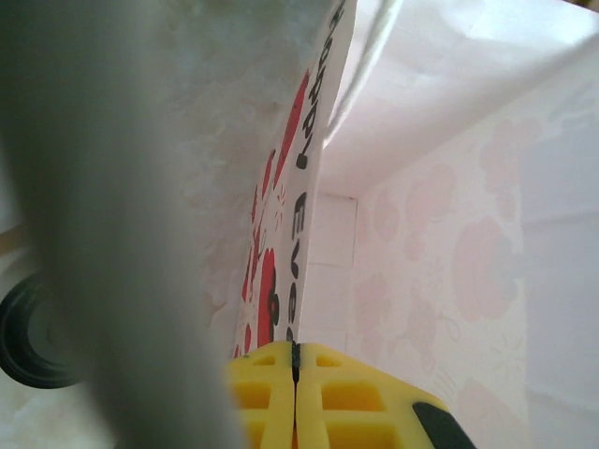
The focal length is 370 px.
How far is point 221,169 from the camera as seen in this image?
36.2cm

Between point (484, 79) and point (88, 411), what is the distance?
1.210ft

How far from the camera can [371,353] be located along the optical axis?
303 mm

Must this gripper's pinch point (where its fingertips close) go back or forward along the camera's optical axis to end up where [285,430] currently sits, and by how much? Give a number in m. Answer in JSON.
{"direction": "back", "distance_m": 0.037}

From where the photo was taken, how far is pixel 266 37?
39.7 cm

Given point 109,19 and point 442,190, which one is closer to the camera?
point 442,190

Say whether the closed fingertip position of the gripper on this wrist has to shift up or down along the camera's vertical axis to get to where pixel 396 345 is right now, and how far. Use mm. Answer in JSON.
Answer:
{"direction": "down", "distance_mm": 53}

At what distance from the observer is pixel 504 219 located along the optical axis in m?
0.195

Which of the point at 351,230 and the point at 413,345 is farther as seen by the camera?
the point at 351,230

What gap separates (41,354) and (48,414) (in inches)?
2.14

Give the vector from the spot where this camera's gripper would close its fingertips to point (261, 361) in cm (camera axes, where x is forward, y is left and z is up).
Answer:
(-1.3, 0.8, 0.5)

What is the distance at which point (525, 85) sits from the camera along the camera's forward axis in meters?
0.182

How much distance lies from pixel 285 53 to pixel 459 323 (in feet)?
1.067

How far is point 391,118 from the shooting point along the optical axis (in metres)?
0.227

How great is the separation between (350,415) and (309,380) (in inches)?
0.51

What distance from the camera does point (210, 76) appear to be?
0.374m

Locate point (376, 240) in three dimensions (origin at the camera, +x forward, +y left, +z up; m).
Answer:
(0.320, -0.072, -0.012)

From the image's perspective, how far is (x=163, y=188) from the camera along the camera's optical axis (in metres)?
0.345

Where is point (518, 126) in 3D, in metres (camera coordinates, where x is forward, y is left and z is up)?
(0.192, -0.119, 0.053)

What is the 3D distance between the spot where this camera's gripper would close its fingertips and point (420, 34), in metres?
0.147

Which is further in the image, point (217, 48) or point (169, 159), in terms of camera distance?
point (217, 48)

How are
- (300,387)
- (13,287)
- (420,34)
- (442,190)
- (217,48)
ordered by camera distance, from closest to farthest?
(300,387) → (420,34) → (442,190) → (13,287) → (217,48)

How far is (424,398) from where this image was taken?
6.6cm

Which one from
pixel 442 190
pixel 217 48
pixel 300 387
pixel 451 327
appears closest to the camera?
pixel 300 387

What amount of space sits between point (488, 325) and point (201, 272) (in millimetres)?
240

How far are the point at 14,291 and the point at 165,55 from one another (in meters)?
0.252

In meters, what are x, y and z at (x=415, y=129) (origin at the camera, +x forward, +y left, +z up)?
(0.234, -0.078, 0.063)
